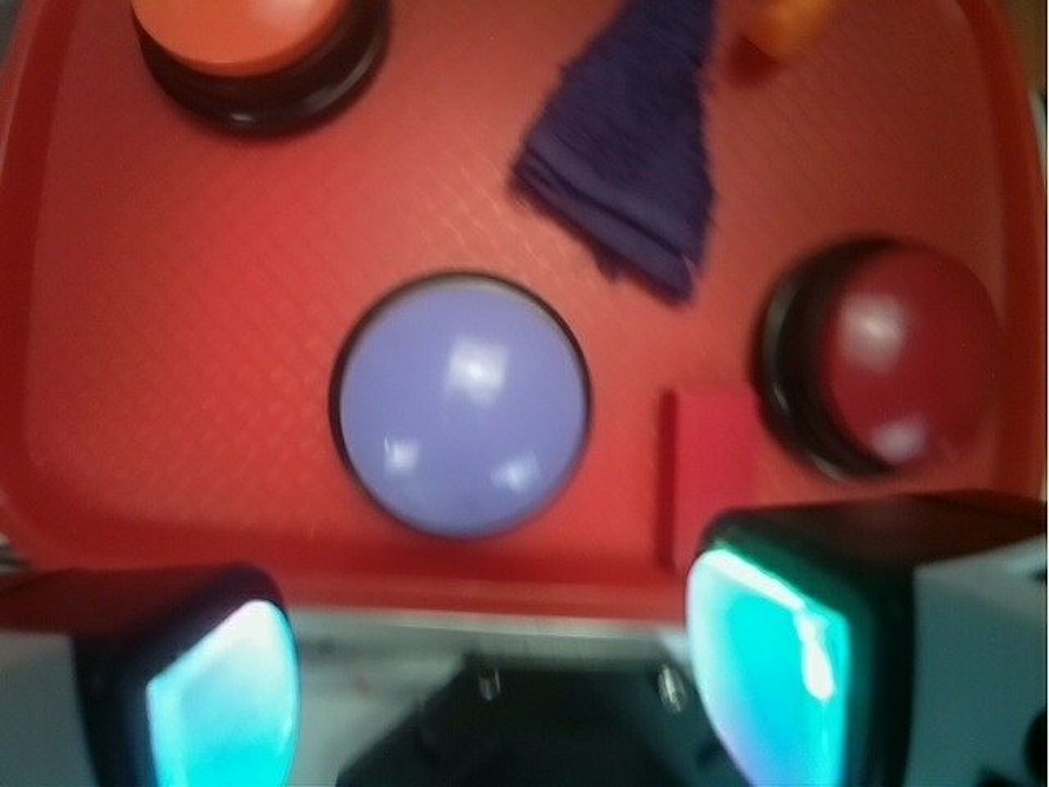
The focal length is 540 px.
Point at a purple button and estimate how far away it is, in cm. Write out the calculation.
Location: (461, 427)
Opposite edges: (462, 276), (462, 535)
Size in pixels = 535 - 276 = 259 px
Physical size ≈ 7.6 cm
Depth = focal length · physical size / size in pixels = 540 · 7.6 / 259 = 15.8 cm
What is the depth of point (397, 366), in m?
0.15
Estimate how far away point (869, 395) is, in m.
0.17
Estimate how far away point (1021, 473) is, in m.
0.20
